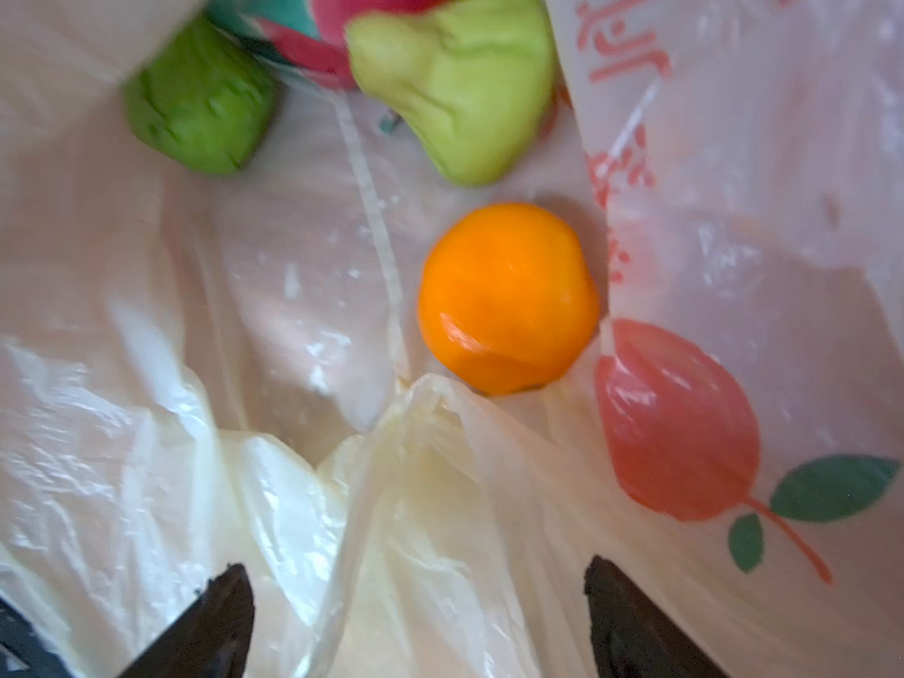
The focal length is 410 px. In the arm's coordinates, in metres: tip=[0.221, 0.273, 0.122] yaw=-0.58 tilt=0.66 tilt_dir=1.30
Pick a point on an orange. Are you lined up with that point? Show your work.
Orange: at (508, 297)
Spot straight below the gripper: (468, 495)
Offset right in the image ≈ 0.023 m
Offset up in the image ≈ 0.078 m
Image right, in the arm's axes = (cos(yaw), sin(yaw)) = (cos(-0.58), sin(-0.58)) = (0.836, -0.548)
Image up, in the arm's axes = (-sin(yaw), cos(yaw)) = (0.548, 0.836)
Move = offset right · image right + offset up · image up = 0.023 · (0.836, -0.548) + 0.078 · (0.548, 0.836) = (0.062, 0.053) m
New position = tip + move = (0.221, 0.273) + (0.062, 0.053) = (0.283, 0.326) m
Length of the move = √(0.062² + 0.053²) = 0.082 m
Lined up (within 0.02 m)? 0.082 ≥ 0.02, so no
